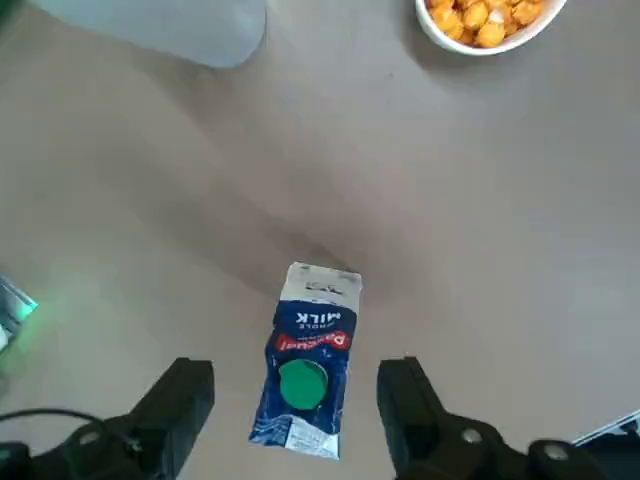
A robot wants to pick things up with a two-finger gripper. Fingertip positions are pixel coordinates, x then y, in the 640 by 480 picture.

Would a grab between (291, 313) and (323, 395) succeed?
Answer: No

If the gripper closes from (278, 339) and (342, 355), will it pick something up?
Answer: No

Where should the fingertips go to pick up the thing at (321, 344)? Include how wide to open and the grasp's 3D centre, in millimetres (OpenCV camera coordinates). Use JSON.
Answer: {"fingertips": [[252, 370], [360, 385]], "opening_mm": 81, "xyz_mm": [-13, 100, 289]}

